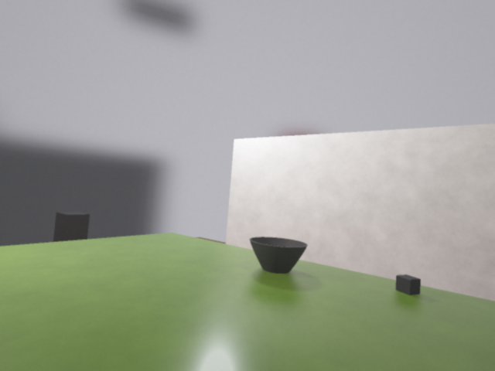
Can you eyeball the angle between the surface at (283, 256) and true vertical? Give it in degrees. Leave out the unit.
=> 28
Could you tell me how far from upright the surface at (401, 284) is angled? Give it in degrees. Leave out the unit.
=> 0
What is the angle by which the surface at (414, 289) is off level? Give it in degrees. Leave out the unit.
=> 90
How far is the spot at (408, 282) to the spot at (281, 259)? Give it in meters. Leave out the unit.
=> 0.248
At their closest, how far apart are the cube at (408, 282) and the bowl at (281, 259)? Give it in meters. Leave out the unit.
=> 0.183
